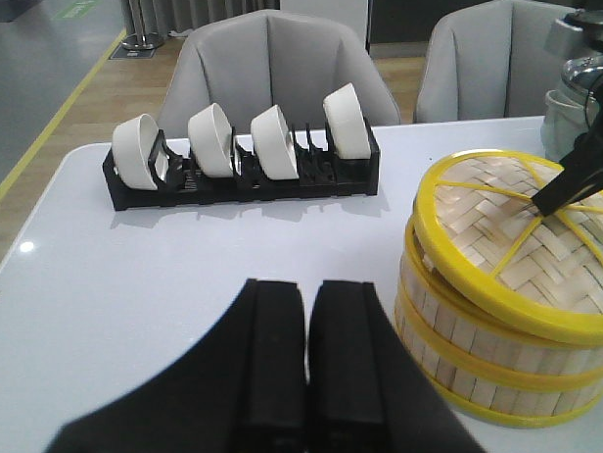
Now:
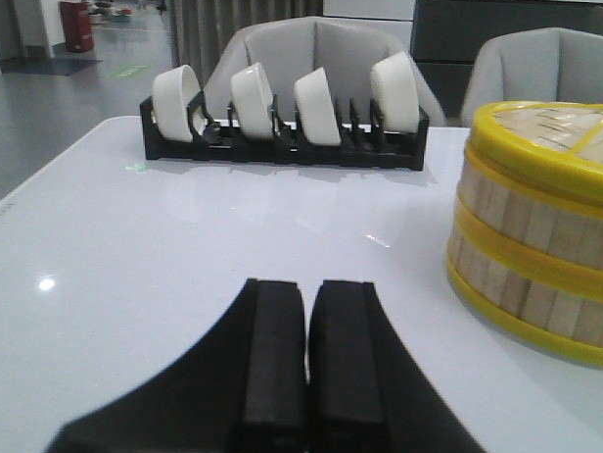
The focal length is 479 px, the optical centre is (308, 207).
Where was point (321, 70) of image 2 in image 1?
[274, 108]
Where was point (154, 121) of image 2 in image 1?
[117, 172]
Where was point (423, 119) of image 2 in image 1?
[374, 151]
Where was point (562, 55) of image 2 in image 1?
[513, 28]
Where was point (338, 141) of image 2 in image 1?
[296, 176]
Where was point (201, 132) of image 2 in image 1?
[164, 175]
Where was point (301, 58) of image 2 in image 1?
[255, 58]
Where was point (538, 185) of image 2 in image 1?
[458, 304]
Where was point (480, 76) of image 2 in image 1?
[433, 61]
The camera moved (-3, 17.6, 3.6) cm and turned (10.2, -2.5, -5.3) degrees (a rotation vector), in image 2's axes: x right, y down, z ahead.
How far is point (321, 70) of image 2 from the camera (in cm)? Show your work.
Match in image 1: (274, 108)
Lens distortion: small
Without the rotation = (274, 108) rotated by (-10.2, 2.5, 5.3) degrees = (301, 193)
Disparity in y = 193 - 70 = 123 px
Pixels from centre = 193 - 207 = -14 px
Depth = (focal length * move down - pixels from centre * move ahead) / disparity = (479 * 17.6 - (-14) * 3.6) / 123 = (8430.4 - (-50.4)) / 123 = 8480.8 / 123 = 68.9 cm
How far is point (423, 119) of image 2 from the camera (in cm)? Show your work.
Match in image 1: (374, 151)
Lens distortion: small
Without the rotation = (374, 151) rotated by (-10.2, 2.5, 5.3) degrees = (396, 244)
Disparity in y = 244 - 119 = 125 px
Pixels from centre = 244 - 207 = 37 px
Depth = (focal length * move down - pixels from centre * move ahead) / disparity = (479 * 17.6 - 37 * 3.6) / 125 = (8430.4 - 133.2) / 125 = 8297.2 / 125 = 66.4 cm
